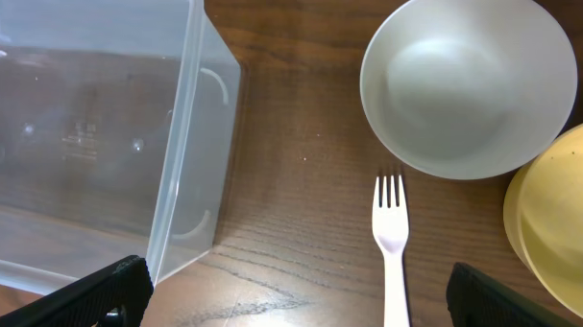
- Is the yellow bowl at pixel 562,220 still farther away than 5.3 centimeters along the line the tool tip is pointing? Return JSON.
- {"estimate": true}
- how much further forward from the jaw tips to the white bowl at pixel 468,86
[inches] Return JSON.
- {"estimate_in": 6}
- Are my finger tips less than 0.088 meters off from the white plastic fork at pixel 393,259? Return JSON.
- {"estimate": false}
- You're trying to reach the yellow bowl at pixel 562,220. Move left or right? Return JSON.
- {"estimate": "right"}
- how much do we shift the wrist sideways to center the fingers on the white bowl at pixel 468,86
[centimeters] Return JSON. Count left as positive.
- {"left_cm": -13}
